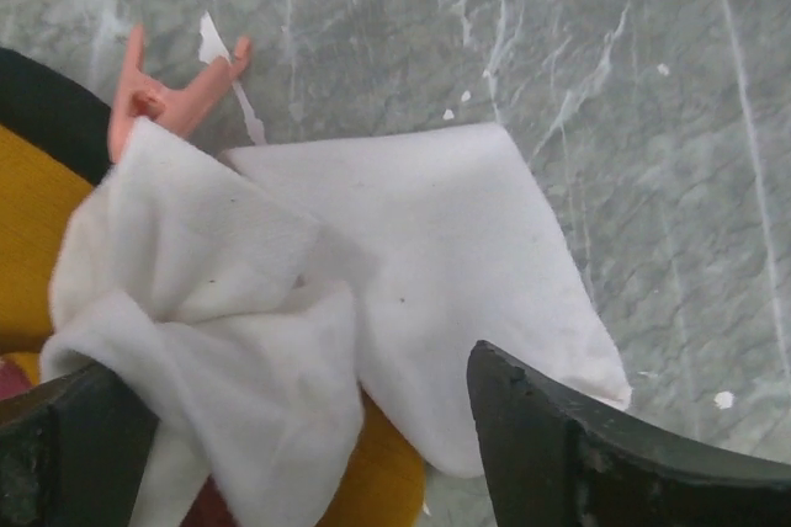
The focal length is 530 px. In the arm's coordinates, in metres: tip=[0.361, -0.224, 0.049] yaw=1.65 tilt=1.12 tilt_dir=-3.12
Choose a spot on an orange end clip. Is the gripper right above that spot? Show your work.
Orange end clip: at (175, 108)
Spot straight below the gripper: (314, 346)
Offset right in the image ~ -0.042 m
Offset up in the image ~ 0.066 m
Image right, in the arm's axes = (cos(yaw), sin(yaw)) = (cos(1.65), sin(1.65)) = (-0.079, 0.997)
Image up, in the arm's axes = (-sin(yaw), cos(yaw)) = (-0.997, -0.079)
Move = offset right * image right + offset up * image up = -0.042 * (-0.079, 0.997) + 0.066 * (-0.997, -0.079) = (-0.062, -0.047) m
Goal = tip + move = (0.361, -0.224) + (-0.062, -0.047) = (0.299, -0.271) m
Distance to move = sqrt((-0.062)**2 + (-0.047)**2) = 0.078 m
Lined up (within 0.02 m)? 0.078 >= 0.02, so no
